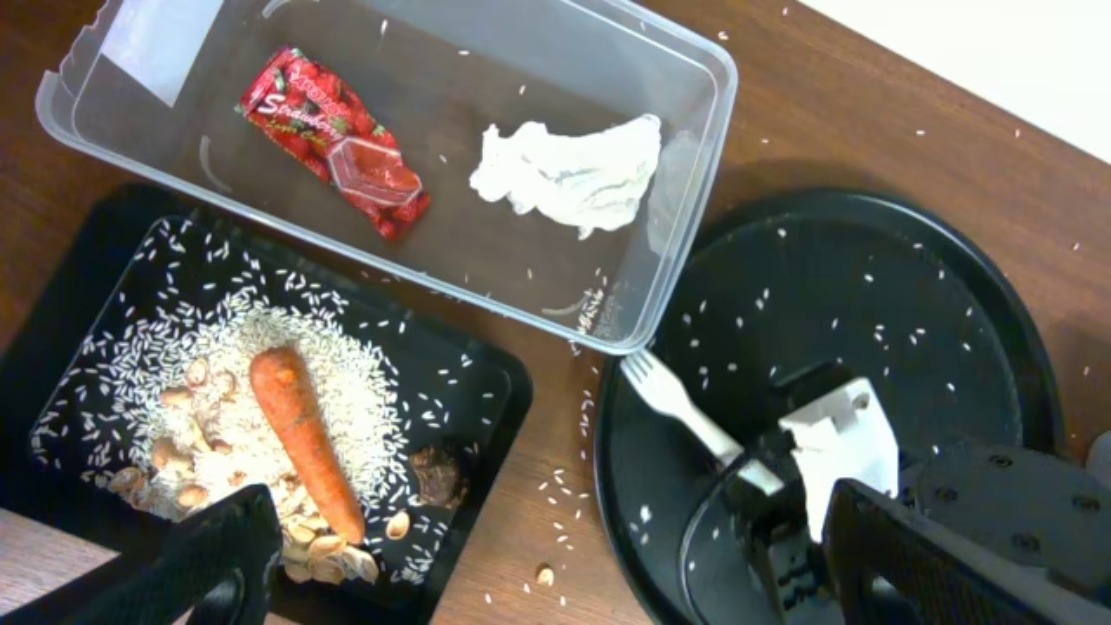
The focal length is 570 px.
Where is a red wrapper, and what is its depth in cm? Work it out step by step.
Pixel: (299, 103)
Endpoints: (262, 72), (424, 211)
Apparent size = sqrt((424 - 262)**2 + (211 - 72)**2) = 213 px
True size ~ 13.3 cm
Distance = focal length * true size / apparent size = 570 * 13.3 / 213 = 35.6 cm
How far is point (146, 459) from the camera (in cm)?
33.8
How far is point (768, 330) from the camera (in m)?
0.410
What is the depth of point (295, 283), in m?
0.361
